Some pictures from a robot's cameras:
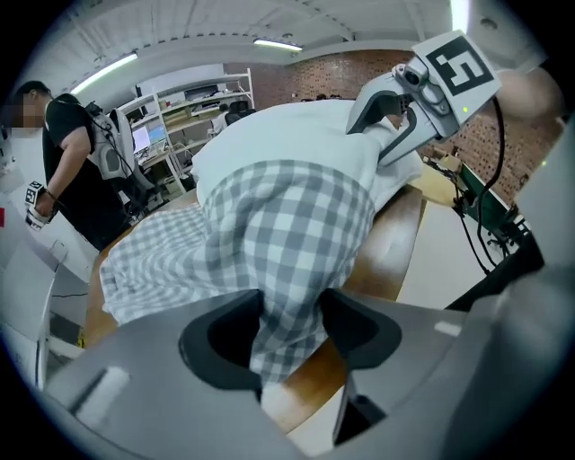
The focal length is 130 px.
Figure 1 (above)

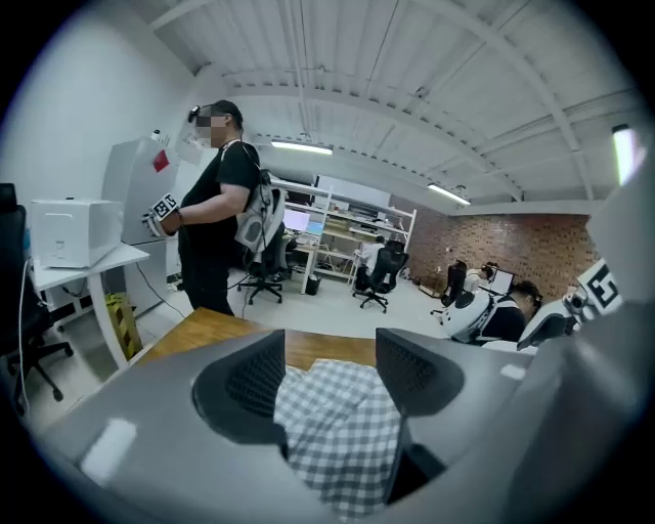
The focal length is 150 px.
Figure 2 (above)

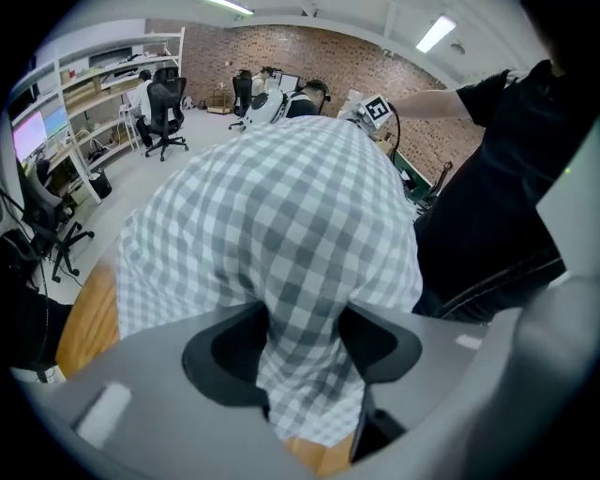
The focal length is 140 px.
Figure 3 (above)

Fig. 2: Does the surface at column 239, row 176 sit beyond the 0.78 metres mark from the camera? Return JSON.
{"answer": false}

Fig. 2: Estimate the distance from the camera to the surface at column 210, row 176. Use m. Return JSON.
{"answer_m": 0.50}

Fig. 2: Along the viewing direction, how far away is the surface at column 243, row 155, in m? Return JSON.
{"answer_m": 0.51}

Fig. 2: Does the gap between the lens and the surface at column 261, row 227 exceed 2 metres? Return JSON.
{"answer": false}

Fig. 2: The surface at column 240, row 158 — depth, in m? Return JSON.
{"answer_m": 0.50}

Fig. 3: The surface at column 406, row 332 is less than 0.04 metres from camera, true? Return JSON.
{"answer": false}

